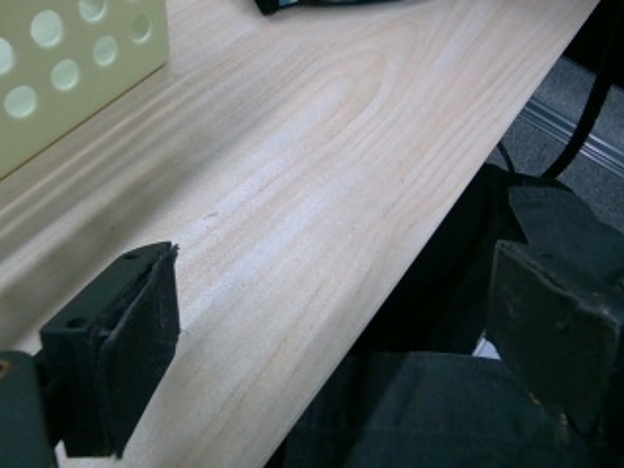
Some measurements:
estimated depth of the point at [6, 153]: 0.121 m
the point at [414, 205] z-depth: 0.149 m
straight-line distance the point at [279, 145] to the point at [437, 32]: 0.107 m
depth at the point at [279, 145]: 0.152 m
